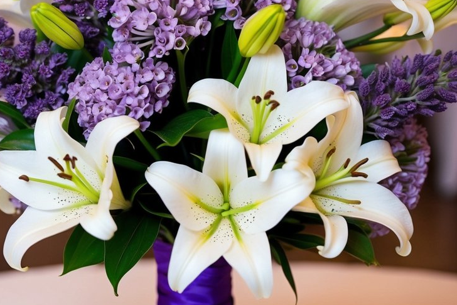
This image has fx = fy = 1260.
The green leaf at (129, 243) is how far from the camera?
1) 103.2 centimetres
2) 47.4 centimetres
1)
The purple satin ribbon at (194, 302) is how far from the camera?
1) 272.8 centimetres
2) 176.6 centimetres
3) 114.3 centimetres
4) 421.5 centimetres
3)
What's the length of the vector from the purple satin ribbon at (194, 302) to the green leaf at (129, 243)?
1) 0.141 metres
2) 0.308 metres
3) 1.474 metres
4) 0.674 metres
1)
